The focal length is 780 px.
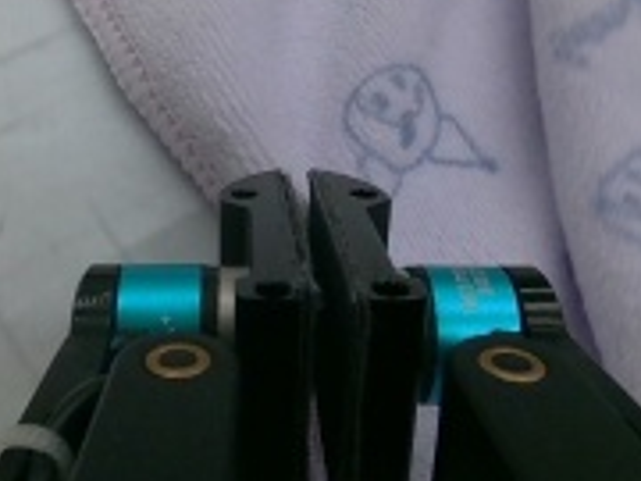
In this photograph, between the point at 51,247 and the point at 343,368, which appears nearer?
the point at 343,368

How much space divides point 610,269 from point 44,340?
0.080m

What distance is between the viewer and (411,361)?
78 mm

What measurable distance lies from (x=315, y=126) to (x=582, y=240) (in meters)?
0.043

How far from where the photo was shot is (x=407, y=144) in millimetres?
120

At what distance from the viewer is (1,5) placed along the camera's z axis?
0.400 feet

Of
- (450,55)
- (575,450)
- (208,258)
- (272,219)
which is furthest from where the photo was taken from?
(450,55)

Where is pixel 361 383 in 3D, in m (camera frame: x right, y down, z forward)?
(0.004, 0.014, 0.077)

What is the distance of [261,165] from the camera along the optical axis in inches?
4.07

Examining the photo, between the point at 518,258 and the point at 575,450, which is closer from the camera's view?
the point at 575,450

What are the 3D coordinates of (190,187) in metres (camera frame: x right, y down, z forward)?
(-0.020, -0.008, 0.116)

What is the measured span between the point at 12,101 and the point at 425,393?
7.7 cm

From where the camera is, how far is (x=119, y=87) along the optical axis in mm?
122

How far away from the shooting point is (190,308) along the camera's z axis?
0.258ft

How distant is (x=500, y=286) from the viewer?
0.085 m

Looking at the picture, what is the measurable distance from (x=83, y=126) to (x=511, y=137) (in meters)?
0.069

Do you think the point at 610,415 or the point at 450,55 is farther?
the point at 450,55

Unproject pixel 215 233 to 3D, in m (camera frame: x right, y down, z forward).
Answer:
(-0.015, -0.001, 0.112)

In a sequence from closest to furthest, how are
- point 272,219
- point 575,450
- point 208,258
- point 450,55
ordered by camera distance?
1. point 575,450
2. point 272,219
3. point 208,258
4. point 450,55

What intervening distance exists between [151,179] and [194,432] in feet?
0.208

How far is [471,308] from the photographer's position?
8.3 cm

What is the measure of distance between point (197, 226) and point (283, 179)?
23 millimetres

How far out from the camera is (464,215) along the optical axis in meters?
0.117
